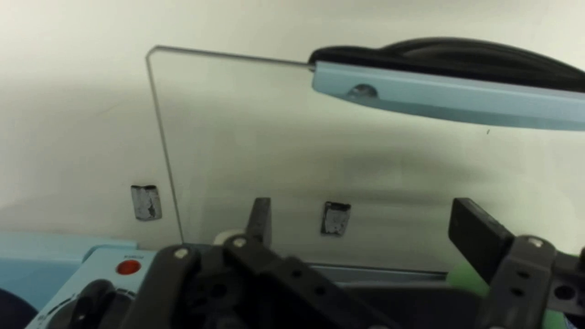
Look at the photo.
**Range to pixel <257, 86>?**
211 mm

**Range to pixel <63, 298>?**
168 mm

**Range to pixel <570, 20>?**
210 mm

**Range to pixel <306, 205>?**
242 mm

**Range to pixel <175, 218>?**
240 mm

